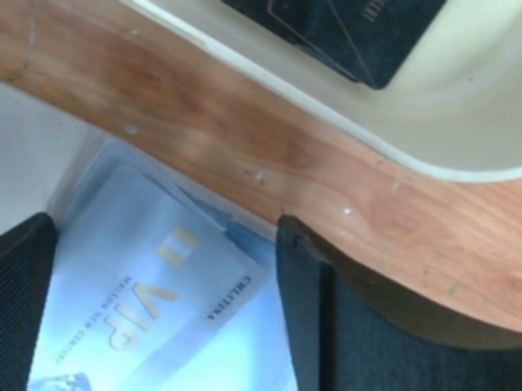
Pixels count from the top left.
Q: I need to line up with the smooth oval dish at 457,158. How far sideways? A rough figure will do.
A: 6 cm right
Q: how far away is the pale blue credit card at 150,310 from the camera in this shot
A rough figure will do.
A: 16 cm
